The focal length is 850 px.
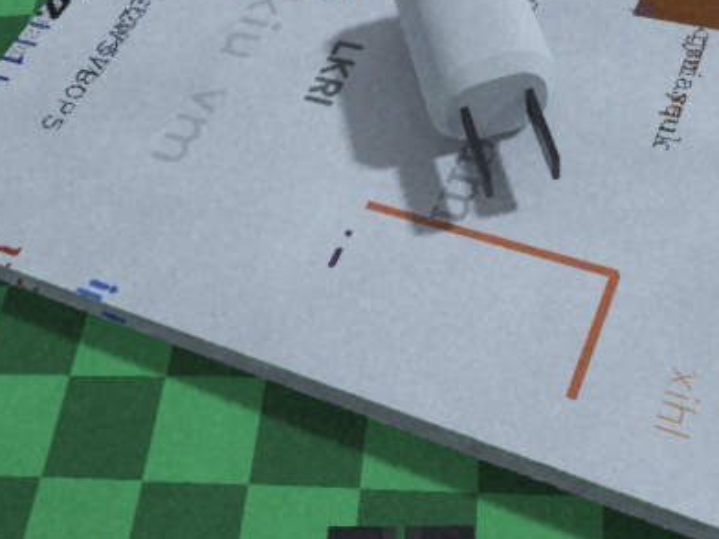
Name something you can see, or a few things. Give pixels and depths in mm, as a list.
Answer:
- charger (475, 46): 158 mm
- book (586, 312): 151 mm

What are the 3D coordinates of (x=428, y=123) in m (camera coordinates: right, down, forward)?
(0.015, -0.031, 0.179)

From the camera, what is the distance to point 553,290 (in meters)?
0.154

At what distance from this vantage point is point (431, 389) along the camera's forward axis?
0.491 feet

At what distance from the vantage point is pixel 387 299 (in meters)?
0.160

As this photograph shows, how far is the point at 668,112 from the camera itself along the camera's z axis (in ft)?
0.550

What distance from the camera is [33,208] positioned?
0.191 metres

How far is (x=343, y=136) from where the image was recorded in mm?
182

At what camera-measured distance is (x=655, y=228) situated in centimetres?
15.6

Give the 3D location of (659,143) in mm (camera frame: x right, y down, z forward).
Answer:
(59, -25, 165)

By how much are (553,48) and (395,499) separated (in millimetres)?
100

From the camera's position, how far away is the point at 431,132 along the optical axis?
0.583ft
